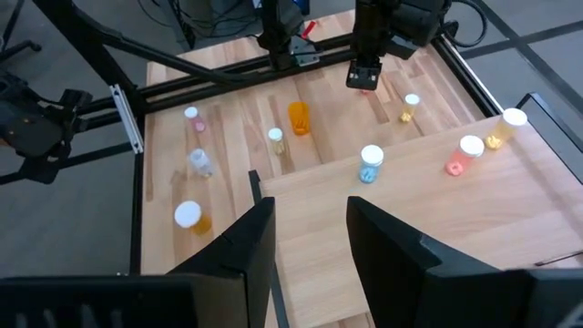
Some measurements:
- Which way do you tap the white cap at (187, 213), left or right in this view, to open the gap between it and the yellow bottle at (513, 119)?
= left
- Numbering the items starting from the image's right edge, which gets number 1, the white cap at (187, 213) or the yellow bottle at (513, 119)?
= the yellow bottle
